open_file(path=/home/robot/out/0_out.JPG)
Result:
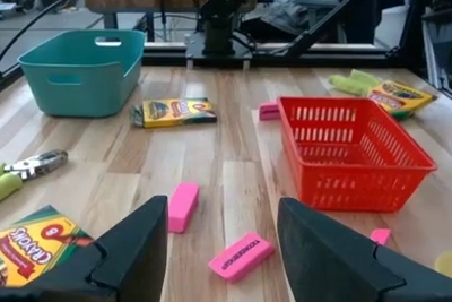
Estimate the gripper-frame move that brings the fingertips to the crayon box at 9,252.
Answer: 15.4 centimeters to the left, then 11.4 centimeters down, then 14.6 centimeters forward
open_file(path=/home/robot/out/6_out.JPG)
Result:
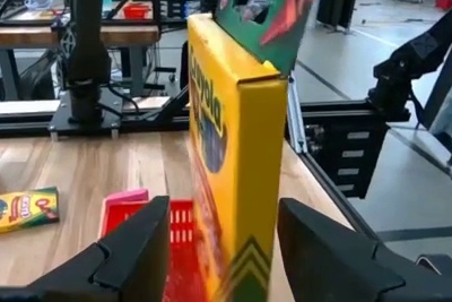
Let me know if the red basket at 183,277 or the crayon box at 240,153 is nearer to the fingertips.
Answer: the crayon box
